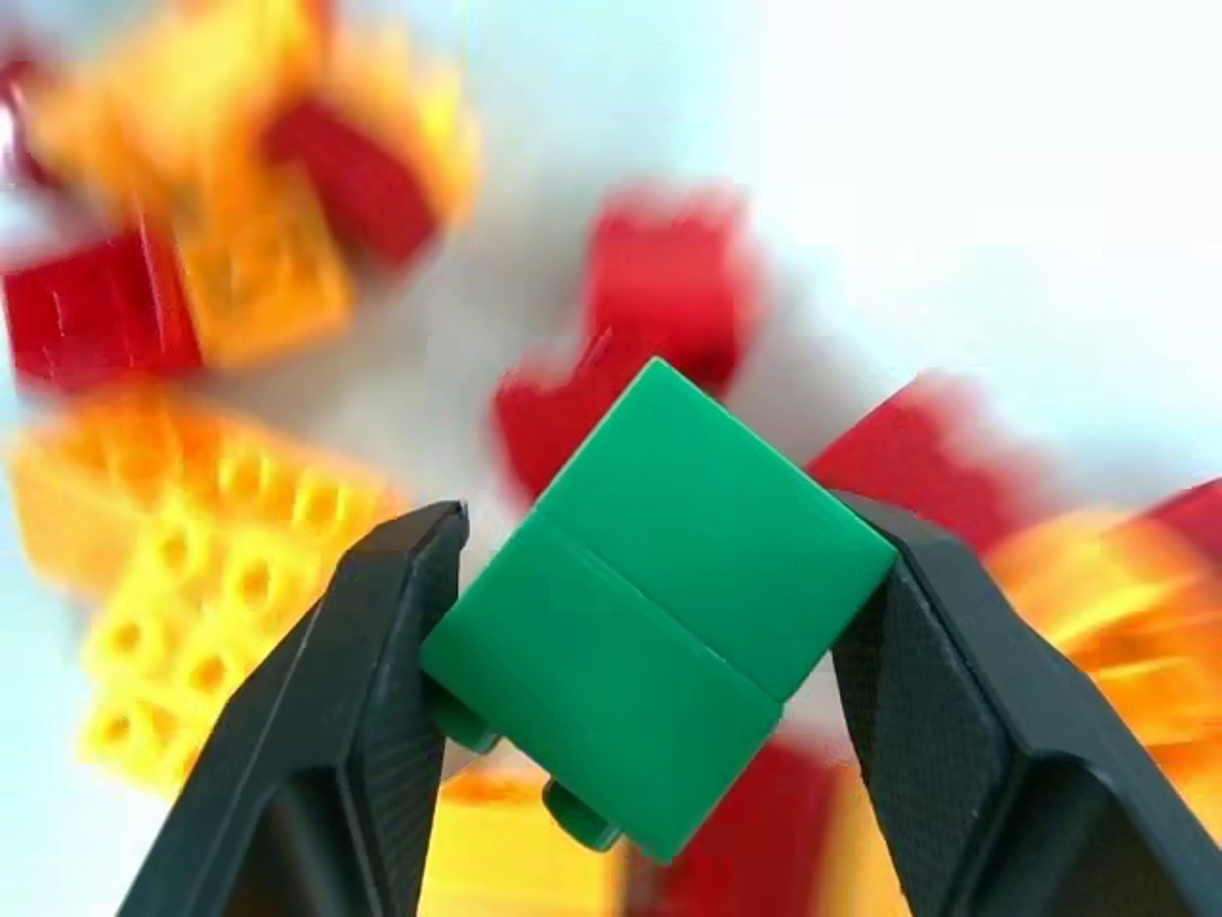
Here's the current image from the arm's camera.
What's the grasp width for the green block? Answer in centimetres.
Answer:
3.3 cm
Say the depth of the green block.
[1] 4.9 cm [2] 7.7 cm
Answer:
2
